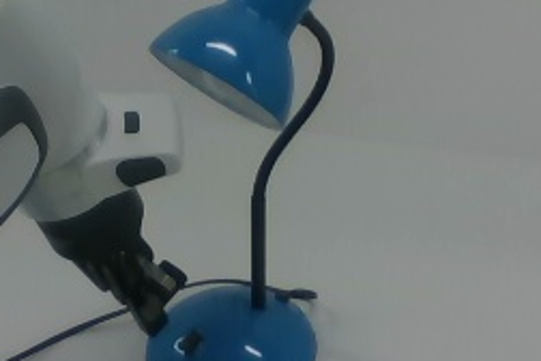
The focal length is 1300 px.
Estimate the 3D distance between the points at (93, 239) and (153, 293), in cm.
6.6
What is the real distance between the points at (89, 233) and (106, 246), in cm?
1.9
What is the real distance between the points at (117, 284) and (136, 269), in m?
0.037
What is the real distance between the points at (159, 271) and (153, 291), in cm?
1.7
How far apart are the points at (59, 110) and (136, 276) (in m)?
0.169
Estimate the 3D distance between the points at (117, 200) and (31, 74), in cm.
13.8
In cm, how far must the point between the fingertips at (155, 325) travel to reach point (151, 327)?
1.4
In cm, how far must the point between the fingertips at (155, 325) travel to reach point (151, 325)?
1.5
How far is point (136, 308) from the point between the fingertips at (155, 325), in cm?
4.8
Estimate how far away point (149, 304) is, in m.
0.960
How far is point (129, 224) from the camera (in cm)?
91.4
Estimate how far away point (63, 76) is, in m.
0.818
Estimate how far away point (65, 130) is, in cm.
83.7
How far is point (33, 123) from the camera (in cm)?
79.7
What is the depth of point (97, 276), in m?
0.980
